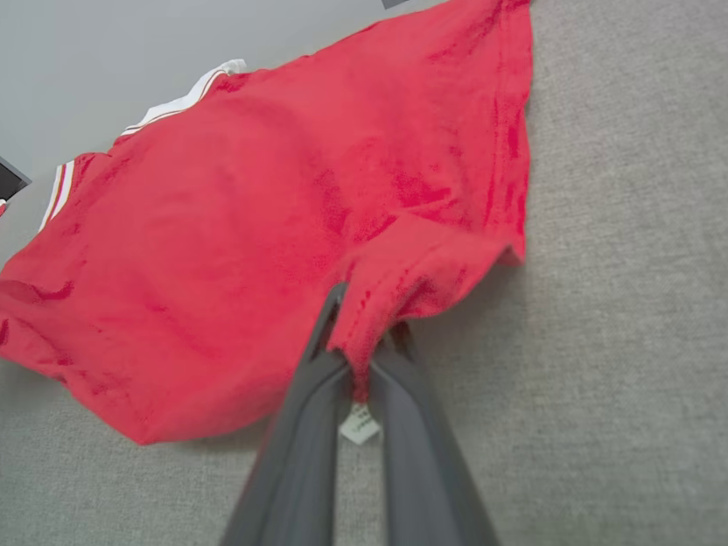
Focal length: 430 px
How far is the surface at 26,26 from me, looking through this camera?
73.2 centimeters.
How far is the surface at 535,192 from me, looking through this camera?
17.0 centimeters.
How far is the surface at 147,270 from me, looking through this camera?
24.9 centimeters.
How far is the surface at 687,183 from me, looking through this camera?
14.6 centimeters.
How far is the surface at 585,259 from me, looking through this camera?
14.7 centimeters.
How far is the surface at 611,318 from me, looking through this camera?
13.4 centimeters.
